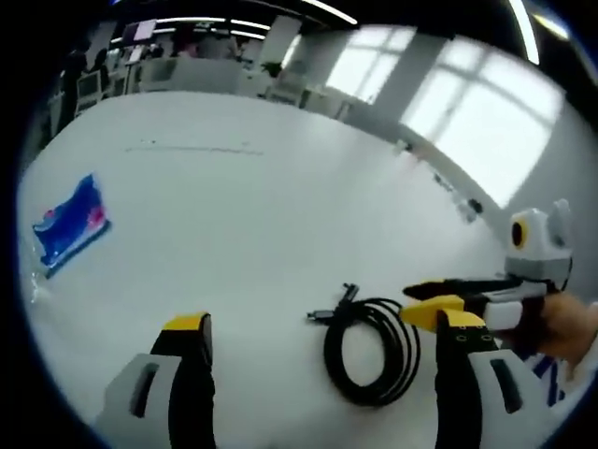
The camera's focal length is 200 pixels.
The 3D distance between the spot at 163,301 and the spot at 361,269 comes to 22.6 cm.
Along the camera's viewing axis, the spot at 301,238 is 24.5 cm out.
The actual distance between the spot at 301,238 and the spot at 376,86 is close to 327.9 cm.
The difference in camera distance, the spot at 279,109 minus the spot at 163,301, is 58.6 cm.
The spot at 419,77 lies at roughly 181.5 cm from the camera.
